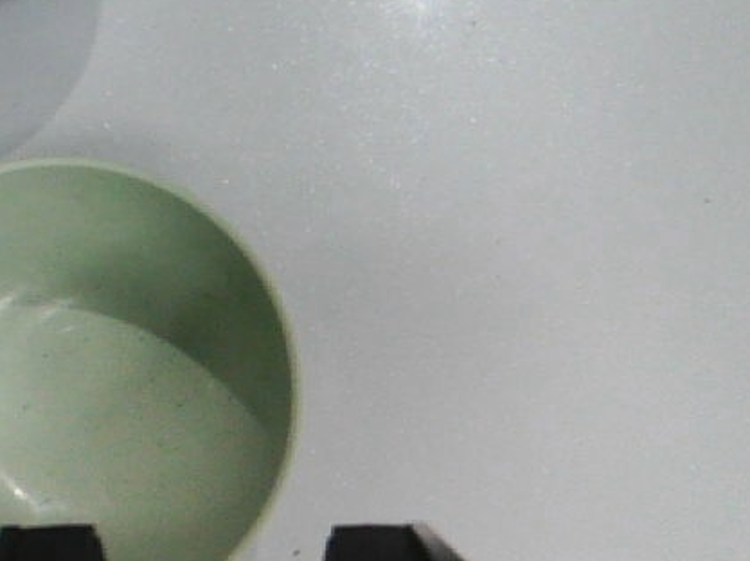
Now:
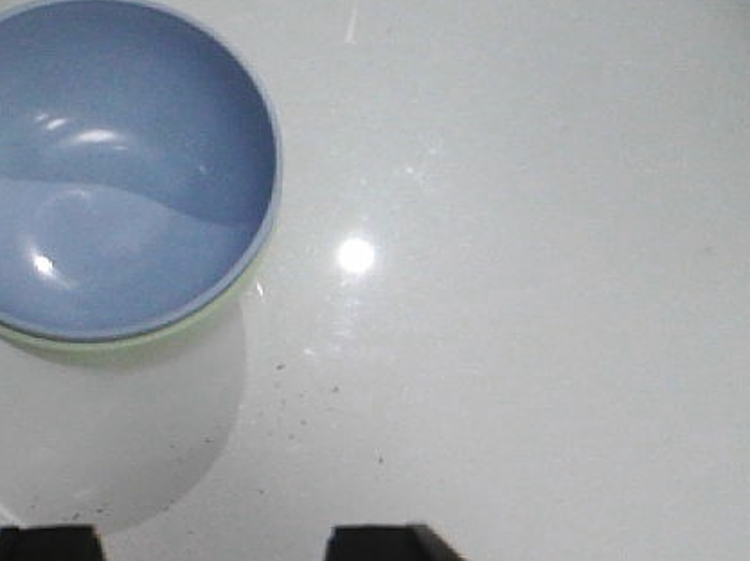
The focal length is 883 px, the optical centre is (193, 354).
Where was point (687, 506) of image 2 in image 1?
out of view
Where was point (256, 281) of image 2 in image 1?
hidden
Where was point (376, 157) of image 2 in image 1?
[434, 238]
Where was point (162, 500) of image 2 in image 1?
out of view
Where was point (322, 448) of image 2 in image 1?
out of view
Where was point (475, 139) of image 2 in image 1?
[572, 210]
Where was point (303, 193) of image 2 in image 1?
[333, 294]
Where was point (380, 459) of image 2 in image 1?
out of view
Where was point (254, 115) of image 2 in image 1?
[261, 301]
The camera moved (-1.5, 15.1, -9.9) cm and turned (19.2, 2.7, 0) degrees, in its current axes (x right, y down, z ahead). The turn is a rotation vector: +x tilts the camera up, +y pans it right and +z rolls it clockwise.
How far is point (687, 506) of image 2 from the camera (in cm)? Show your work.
In image 1: out of view, so can't triangulate
Depth ≈ 32.6 cm
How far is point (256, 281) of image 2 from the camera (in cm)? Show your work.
In image 1: hidden, so can't triangulate
Depth ≈ 37.0 cm
